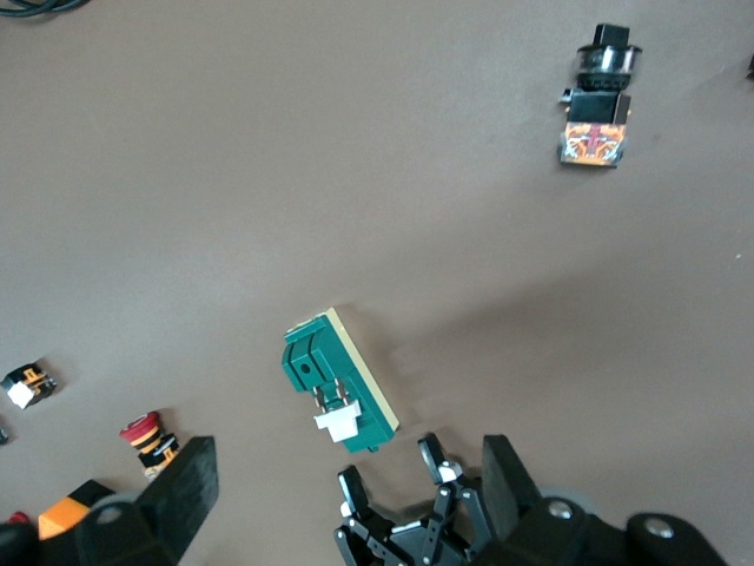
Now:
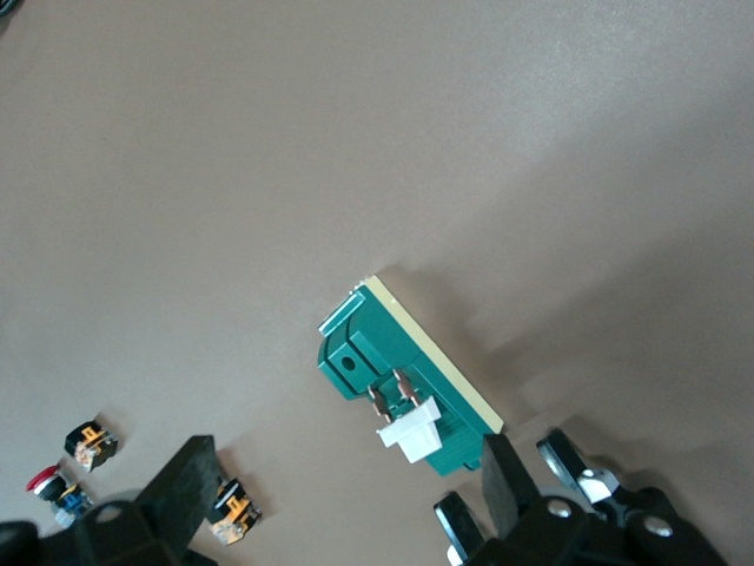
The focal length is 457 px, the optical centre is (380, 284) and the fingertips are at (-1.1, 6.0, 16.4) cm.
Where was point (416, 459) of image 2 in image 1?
[338, 440]
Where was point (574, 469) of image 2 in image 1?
[437, 460]
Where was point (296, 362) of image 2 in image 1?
[255, 354]
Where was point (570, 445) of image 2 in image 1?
[438, 444]
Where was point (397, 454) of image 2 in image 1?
[325, 435]
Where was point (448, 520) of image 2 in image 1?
[346, 485]
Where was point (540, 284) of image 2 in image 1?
[443, 339]
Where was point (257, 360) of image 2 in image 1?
[220, 345]
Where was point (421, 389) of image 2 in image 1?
[350, 393]
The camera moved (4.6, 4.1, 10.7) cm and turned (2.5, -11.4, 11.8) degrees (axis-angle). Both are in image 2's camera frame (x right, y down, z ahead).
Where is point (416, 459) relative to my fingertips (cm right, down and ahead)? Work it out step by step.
Match in image 1: (338, 440)
Lens distortion: small
With the camera's turn undone = (338, 440) rotated by (-2.5, 11.4, -11.8) degrees = (464, 460)
Disparity in x = 464 - 416 = 48 px
Pixels from centre = 464 - 380 = 84 px
Depth = (focal length * move right - pixels from centre * move ahead) / disparity = (457 * 4.6 - 84 * 10.7) / 48 = (2102.2 - 898.8) / 48 = 1203.4 / 48 = 25.1 cm
Right of the camera = (x - centre x) * depth / focal length = (416 - 380) * 25.1 / 457 = 2.0 cm
Down from the camera = (y - centre y) * depth / focal length = (459 - 284) * 25.1 / 457 = 9.6 cm
Offset = (right, down, depth) - fingertips = (2.0, 9.6, 25.1) - (-1.1, 6.0, 16.4) = (3.1, 3.6, 8.7) cm
Would the fingertips close on that exact spot? no
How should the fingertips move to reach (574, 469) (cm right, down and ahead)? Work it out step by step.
Match in image 1: (437, 460)
Lens distortion: small
With the camera's turn undone = (437, 460) rotated by (-2.5, 11.4, -11.8) degrees = (575, 467)
Disparity in y = 467 - 469 = -2 px, too small to triangulate
Depth: about 23.7 cm
Right of the camera: about 10.2 cm
Down from the camera: about 9.7 cm
Offset = (right, down, depth) - fingertips = (10.2, 9.7, 23.7) - (-1.1, 6.0, 16.4) = (11.3, 3.7, 7.3) cm
Would the fingertips close on that exact spot? no
